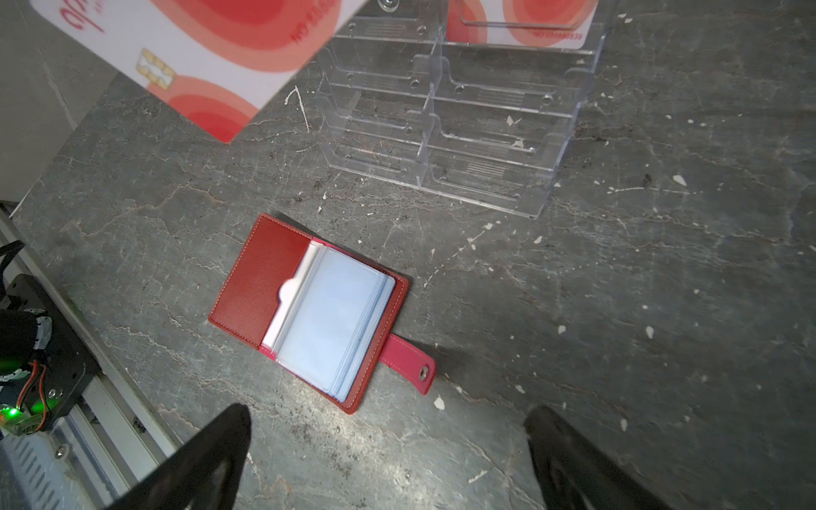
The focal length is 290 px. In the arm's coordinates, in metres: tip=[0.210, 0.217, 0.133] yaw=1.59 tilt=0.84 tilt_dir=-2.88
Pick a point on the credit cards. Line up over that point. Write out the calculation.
Credit cards: pixel (199, 53)
Where the gripper would land: (426, 391)
Error right in the image ≈ -0.044 m
Error up in the image ≈ 0.100 m
Image right, in the arm's axes = (cos(yaw), sin(yaw)) = (cos(1.59), sin(1.59)) = (-0.019, 1.000)
Image up, in the arm's axes = (-sin(yaw), cos(yaw)) = (-1.000, -0.019)
Move = error right * image right + error up * image up = -0.044 * (-0.019, 1.000) + 0.100 * (-1.000, -0.019) = (-0.099, -0.046) m
Target = tip + move = (0.210, 0.217) + (-0.099, -0.046) = (0.111, 0.171) m
Distance to move = sqrt((-0.099)^2 + (-0.046)^2) = 0.109 m
Lined up before moving (within 0.02 m)? 0.109 >= 0.02, so no
